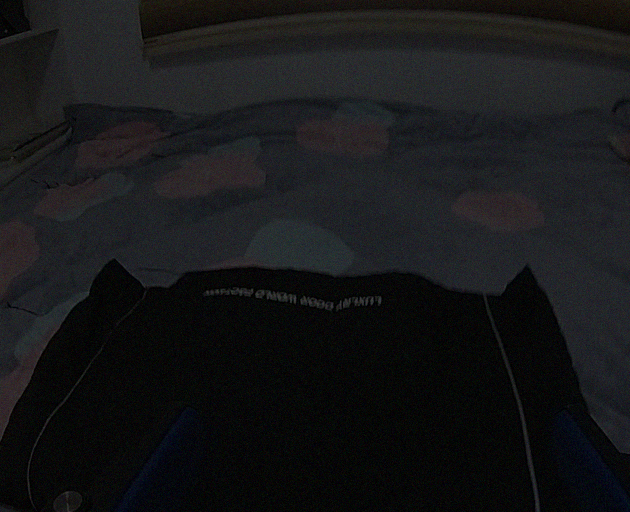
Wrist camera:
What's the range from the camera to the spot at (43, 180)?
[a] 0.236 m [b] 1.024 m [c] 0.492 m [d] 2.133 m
b
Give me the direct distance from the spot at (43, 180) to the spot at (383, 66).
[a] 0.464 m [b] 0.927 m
b
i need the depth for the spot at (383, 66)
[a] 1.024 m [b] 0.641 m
a
